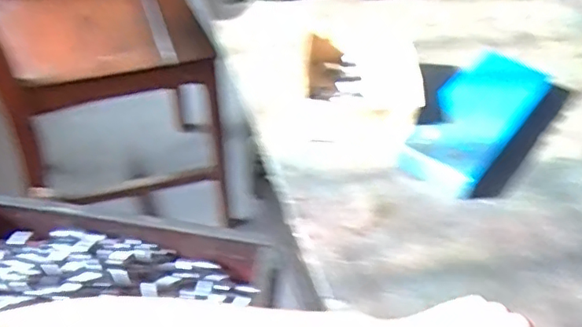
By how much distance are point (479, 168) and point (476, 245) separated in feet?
0.270

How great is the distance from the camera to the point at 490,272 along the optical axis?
52.6 cm

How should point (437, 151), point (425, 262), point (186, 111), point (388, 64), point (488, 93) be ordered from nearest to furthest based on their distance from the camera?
point (425, 262) → point (437, 151) → point (488, 93) → point (388, 64) → point (186, 111)

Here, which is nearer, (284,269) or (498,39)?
(284,269)

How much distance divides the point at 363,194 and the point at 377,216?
38 millimetres

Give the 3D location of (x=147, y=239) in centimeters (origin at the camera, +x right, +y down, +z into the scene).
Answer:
(-15.6, 8.2, 63.3)

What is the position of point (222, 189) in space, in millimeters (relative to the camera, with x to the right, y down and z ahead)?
(-152, 57, 1289)

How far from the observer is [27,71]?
3.317 ft

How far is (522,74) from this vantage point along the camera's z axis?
705 mm

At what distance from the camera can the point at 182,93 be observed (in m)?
1.509

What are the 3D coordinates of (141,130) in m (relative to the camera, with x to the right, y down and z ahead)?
(-0.394, -0.088, 1.540)

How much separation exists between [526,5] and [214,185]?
70.4 cm

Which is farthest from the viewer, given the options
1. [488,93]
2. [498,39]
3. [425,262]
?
[498,39]

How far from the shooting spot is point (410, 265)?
0.526m

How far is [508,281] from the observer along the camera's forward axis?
0.521 metres

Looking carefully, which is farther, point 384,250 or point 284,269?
point 284,269

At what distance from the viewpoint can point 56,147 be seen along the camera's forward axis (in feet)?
4.758

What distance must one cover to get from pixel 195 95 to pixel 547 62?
949 mm

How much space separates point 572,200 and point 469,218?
0.382 ft

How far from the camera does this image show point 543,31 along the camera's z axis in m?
0.857

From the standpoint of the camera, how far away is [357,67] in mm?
732

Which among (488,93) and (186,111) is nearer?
(488,93)

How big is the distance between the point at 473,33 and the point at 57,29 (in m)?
0.715
